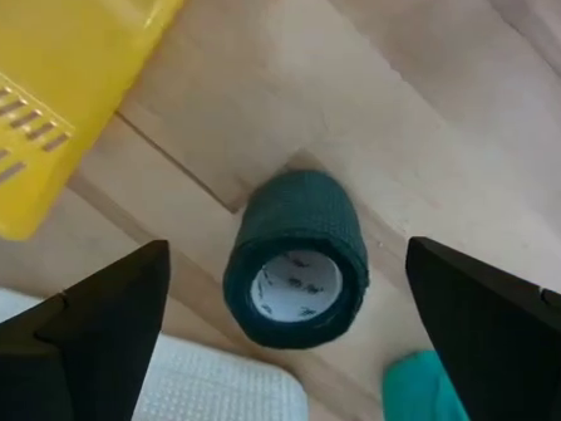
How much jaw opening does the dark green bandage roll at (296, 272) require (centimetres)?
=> approximately 4.2 cm
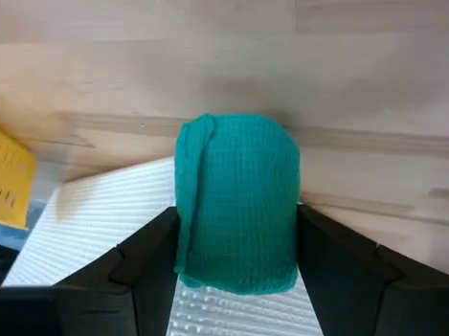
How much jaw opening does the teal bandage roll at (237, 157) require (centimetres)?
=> approximately 3.9 cm
